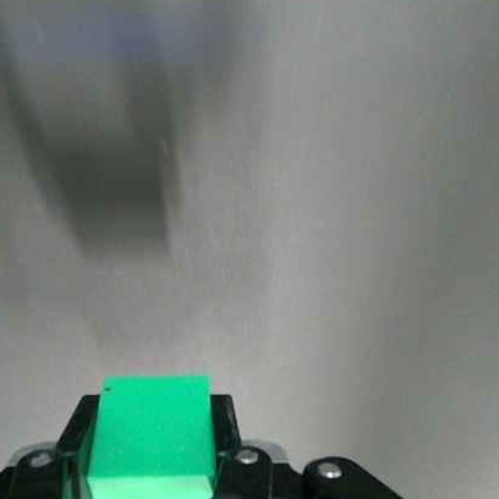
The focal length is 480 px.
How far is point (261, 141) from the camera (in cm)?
17.2
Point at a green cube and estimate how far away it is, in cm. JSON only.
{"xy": [152, 471], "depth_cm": 12.6}
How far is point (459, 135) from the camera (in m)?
0.17
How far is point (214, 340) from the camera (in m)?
0.23
